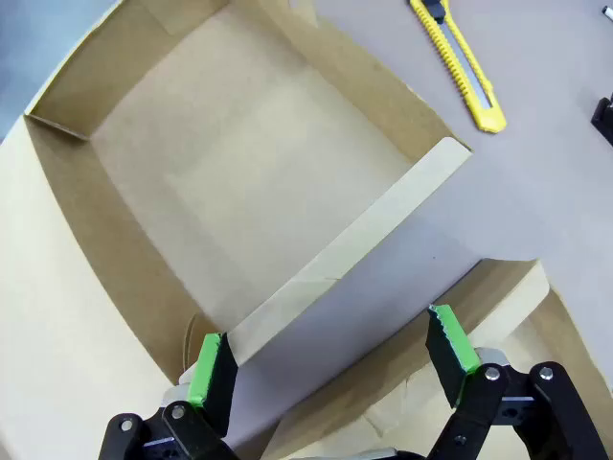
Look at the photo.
The distance from the camera to the point at (398, 80) is 0.159 meters.
From the lens, the box near (240, 163) is about 0.247 meters away.
In camera coordinates, the point at (257, 89) has a depth of 0.250 meters.
The image puts the point at (333, 409) at a depth of 0.173 meters.
Measured from the camera, the point at (147, 42) is 0.232 meters away.
In camera coordinates, the point at (511, 95) has a depth of 0.228 meters.
Along the camera's viewing axis, the point at (179, 49) is 0.260 meters out.
